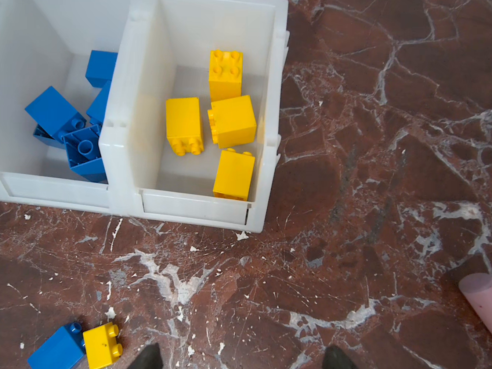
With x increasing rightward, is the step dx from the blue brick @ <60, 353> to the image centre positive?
yes
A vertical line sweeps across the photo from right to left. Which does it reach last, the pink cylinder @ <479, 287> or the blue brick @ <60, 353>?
the blue brick
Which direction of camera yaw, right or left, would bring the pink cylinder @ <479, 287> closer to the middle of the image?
right
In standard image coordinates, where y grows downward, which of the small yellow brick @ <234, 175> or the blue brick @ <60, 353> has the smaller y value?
the small yellow brick
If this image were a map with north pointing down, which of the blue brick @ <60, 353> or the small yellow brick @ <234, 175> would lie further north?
the blue brick
